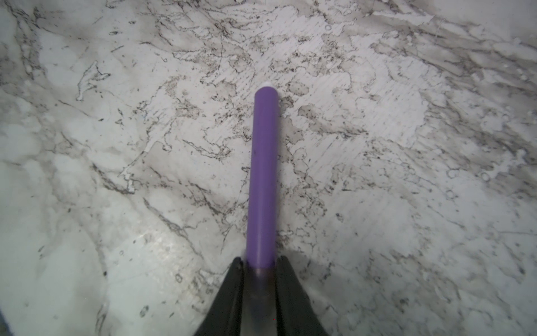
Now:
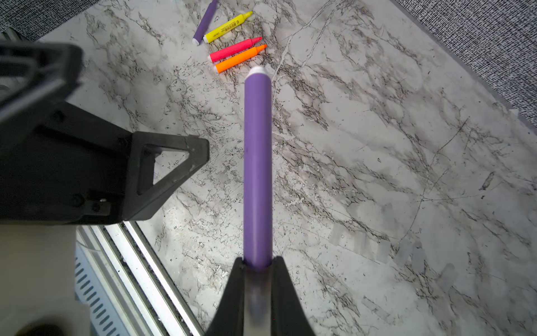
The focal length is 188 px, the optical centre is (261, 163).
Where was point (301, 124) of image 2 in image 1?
out of view
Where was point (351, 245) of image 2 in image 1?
out of view
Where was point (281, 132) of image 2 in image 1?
[396, 10]
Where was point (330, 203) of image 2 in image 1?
out of view
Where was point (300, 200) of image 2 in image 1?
[516, 155]
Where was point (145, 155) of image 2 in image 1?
moved
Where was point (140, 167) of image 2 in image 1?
moved
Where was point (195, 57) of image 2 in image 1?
out of view
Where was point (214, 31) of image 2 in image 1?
out of view
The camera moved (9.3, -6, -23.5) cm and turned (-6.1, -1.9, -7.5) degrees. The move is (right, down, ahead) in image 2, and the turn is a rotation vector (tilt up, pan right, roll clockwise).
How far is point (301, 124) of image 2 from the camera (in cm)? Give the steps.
In image 1: out of view, so can't triangulate
Depth by eye ≈ 37.7 cm
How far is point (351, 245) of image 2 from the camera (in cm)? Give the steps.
In image 1: out of view, so can't triangulate
Depth by eye ≈ 33.4 cm
